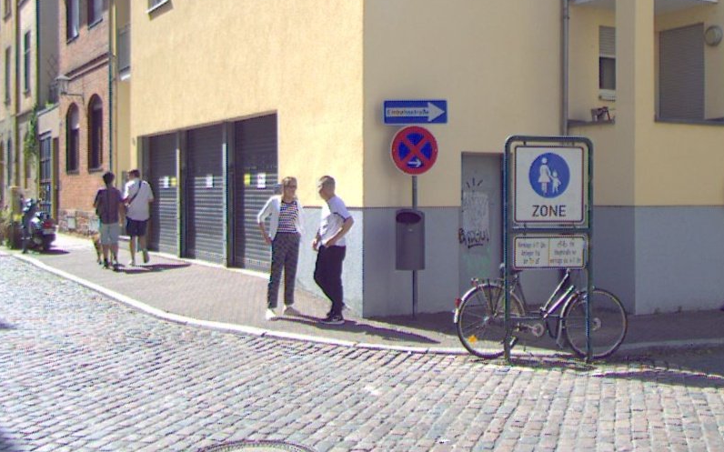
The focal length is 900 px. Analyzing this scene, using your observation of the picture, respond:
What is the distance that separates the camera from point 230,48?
1441cm

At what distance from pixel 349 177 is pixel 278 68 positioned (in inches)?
101

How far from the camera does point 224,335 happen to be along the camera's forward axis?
9511 mm

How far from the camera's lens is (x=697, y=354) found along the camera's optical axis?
8840mm

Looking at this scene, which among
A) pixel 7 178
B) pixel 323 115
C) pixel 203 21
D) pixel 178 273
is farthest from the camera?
pixel 7 178

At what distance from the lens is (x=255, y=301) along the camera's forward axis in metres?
11.3

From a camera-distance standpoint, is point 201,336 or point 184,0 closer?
point 201,336

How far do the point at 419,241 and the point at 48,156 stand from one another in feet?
65.6

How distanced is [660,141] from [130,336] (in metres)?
7.12

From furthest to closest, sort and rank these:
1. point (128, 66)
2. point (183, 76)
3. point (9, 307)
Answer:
point (128, 66), point (183, 76), point (9, 307)

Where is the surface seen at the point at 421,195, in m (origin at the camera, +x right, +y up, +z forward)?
(0.74, 0.38, 11.29)

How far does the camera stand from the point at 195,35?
1585 cm

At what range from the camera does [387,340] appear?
9.40 metres

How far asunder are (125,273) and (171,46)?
470 centimetres

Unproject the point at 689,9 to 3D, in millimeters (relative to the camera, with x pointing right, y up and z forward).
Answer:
(4640, 2950, 12501)

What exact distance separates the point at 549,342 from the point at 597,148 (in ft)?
12.1

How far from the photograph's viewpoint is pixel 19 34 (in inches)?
1310

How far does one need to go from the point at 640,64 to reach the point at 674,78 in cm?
175

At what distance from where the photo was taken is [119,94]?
21.2 m

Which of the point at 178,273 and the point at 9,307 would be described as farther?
the point at 178,273

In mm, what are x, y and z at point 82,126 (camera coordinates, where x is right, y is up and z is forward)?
(-7410, 2541, 23801)

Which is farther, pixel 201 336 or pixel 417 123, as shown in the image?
pixel 417 123

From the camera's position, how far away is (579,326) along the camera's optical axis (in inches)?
349
